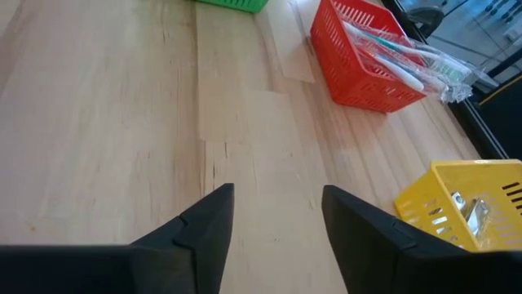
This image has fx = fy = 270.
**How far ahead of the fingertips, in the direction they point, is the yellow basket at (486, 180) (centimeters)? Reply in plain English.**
Only counting the approach direction, the yellow basket at (486, 180) is forward of the fingertip plane by 14.9 centimeters.

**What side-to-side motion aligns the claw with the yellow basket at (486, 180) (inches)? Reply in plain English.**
To line the gripper up with the yellow basket at (486, 180), it needs to move 8.9 inches to the right.

